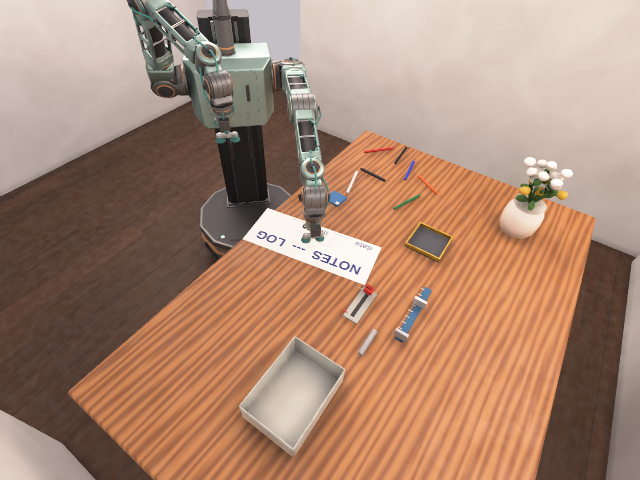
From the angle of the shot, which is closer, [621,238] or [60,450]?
[60,450]

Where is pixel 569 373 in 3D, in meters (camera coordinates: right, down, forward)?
(1.215, 0.650, 1.794)

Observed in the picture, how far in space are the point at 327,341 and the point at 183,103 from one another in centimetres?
306.0

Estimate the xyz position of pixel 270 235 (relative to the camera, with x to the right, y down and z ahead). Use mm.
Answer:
(-178, -16, 1322)

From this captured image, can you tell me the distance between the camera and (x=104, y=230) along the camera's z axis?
90.57 inches

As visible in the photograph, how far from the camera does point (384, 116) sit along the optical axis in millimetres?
2734

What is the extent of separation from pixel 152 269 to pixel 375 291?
4.834ft

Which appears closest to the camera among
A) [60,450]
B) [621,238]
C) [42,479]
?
[42,479]

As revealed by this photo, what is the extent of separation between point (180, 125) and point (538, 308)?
2975 mm

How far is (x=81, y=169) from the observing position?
269.2cm

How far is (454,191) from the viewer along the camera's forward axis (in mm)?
1531

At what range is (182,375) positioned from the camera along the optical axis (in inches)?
38.41

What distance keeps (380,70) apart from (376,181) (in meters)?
1.355

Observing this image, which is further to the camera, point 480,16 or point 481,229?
point 480,16

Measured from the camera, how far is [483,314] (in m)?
1.138

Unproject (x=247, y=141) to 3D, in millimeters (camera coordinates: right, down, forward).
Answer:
(-361, -490, 1832)

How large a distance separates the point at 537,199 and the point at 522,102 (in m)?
1.206

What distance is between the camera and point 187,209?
2455 millimetres

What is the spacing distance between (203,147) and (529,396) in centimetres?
271.5

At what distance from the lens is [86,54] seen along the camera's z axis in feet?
8.283

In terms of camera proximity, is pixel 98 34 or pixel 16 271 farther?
pixel 98 34

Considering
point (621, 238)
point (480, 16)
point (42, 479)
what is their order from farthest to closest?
point (621, 238)
point (480, 16)
point (42, 479)

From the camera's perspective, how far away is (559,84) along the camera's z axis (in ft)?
6.569
